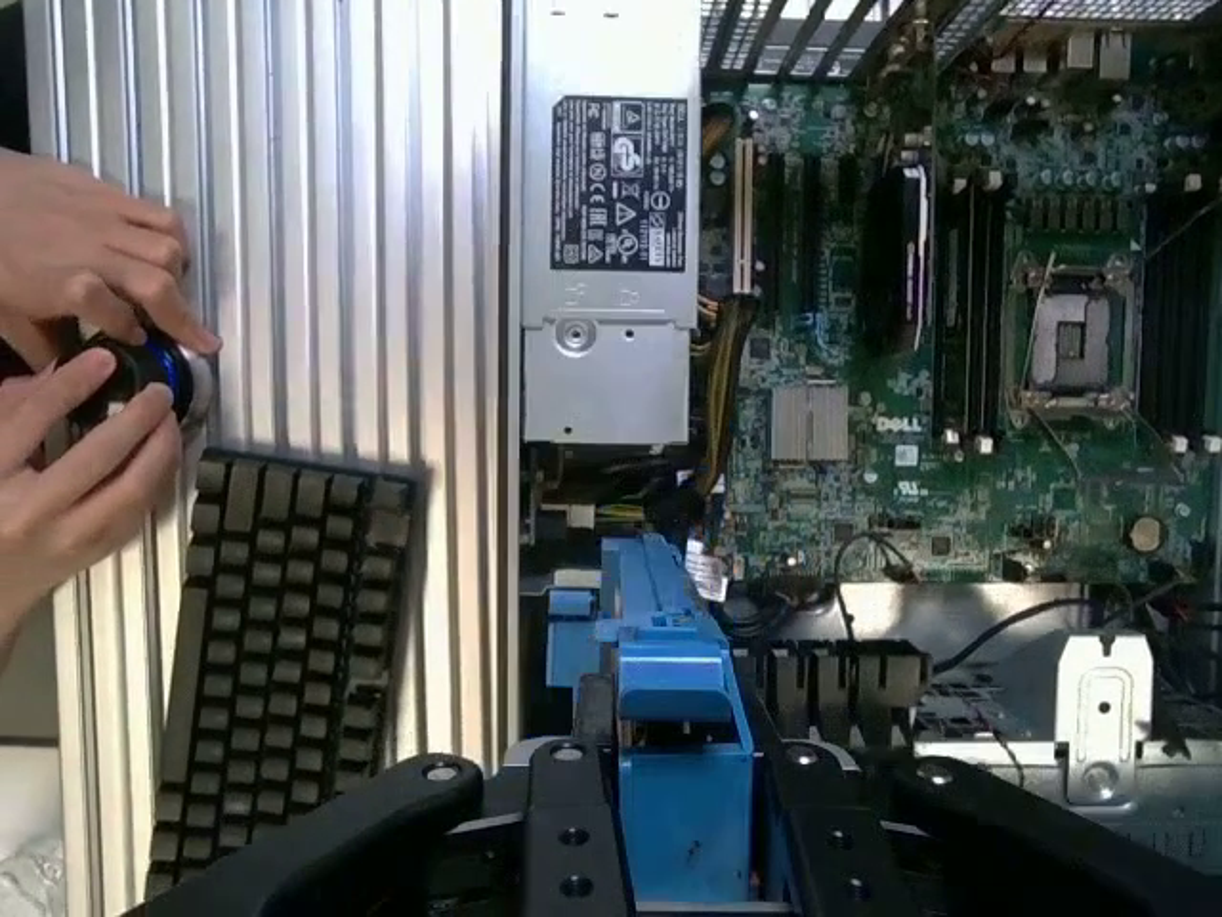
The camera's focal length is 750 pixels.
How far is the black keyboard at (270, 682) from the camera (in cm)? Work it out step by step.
Real size ≈ 12.0 cm
Edges: (175, 670), (387, 698)
Apparent size = √((387 - 175)² + (698 - 670)²) = 214 px
Depth = focal length · real size / apparent size = 750 · 12.0 / 214 = 42.1 cm
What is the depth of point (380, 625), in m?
0.425
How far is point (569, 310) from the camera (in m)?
0.284
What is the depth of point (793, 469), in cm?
43.7
